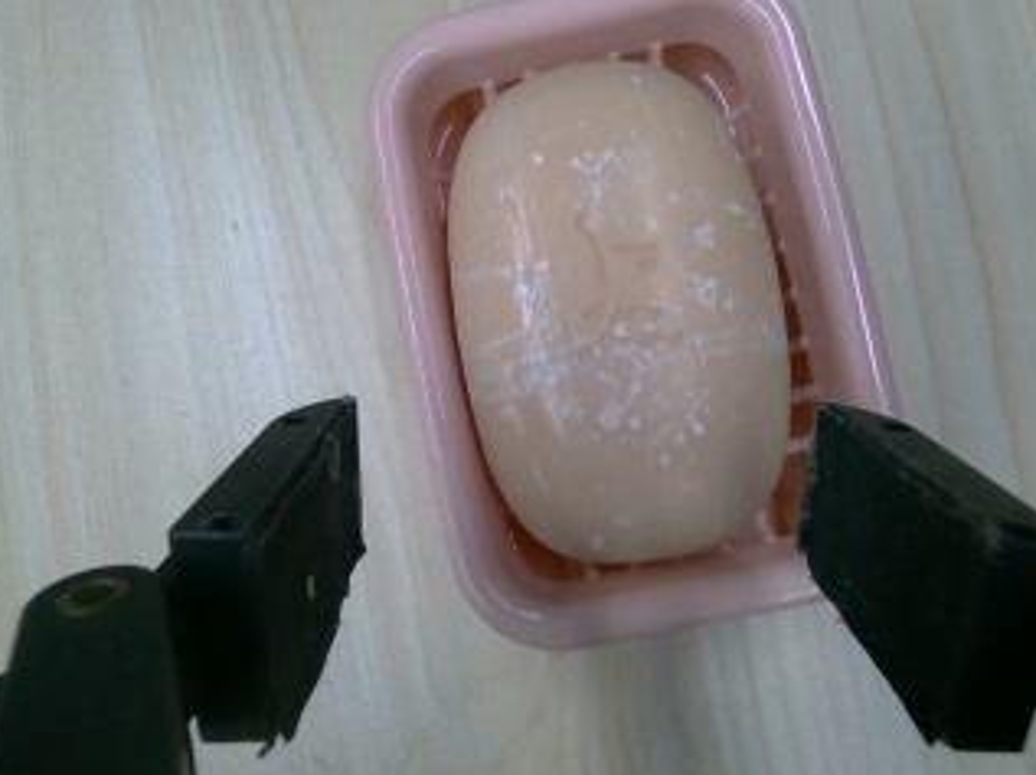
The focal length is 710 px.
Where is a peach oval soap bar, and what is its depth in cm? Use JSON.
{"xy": [622, 331], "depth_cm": 11.9}
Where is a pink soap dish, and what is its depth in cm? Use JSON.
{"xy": [563, 603], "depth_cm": 12.9}
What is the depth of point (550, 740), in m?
0.159
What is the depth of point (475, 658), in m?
0.161
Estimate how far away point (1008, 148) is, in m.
0.161
